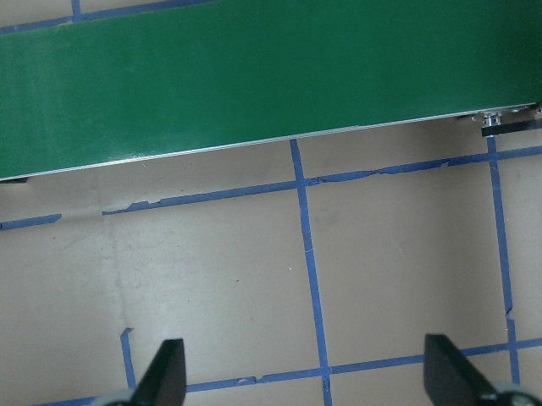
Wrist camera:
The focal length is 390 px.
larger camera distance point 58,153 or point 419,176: Point 419,176.
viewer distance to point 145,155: 16.3 in.
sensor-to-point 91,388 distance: 19.8 in.
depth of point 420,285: 19.4 in.
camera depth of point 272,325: 19.6 in.
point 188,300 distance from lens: 19.5 in.
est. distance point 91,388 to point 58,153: 12.0 in.
